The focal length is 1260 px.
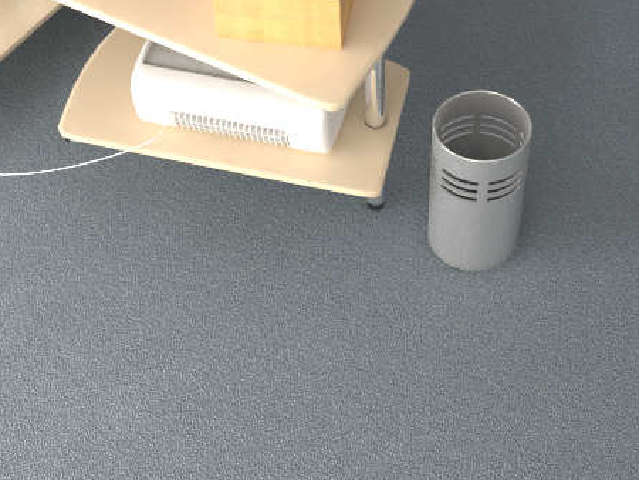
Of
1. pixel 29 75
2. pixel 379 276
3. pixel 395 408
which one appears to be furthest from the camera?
pixel 29 75

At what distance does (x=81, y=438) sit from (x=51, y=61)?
1138 millimetres

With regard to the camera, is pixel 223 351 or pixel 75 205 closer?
pixel 223 351

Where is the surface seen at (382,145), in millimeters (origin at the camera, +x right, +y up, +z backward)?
(137, 204, -2706)

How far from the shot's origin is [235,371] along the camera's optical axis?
8.84 feet

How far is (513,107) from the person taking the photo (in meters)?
2.66

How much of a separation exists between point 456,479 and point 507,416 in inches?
7.1

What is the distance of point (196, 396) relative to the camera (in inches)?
105

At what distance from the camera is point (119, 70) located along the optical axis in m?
2.88

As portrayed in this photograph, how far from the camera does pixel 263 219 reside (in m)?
2.95

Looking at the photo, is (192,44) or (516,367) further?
(516,367)

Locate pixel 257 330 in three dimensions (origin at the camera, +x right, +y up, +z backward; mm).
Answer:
(-133, -195, -2760)

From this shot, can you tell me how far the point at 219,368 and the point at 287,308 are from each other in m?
0.21

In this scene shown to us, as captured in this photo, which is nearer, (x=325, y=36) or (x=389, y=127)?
(x=325, y=36)

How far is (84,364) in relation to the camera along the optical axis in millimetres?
2723

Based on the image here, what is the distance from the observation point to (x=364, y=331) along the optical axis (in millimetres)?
2745

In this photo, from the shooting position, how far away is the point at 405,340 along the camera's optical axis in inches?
107

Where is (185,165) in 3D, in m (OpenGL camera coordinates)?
(-0.32, 0.18, -3.07)

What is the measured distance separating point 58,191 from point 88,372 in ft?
1.74

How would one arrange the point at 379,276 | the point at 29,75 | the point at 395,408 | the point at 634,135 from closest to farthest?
the point at 395,408 → the point at 379,276 → the point at 634,135 → the point at 29,75

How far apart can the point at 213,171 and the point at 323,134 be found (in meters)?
0.52

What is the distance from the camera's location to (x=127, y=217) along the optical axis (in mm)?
2972

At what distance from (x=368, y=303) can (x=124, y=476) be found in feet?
2.11
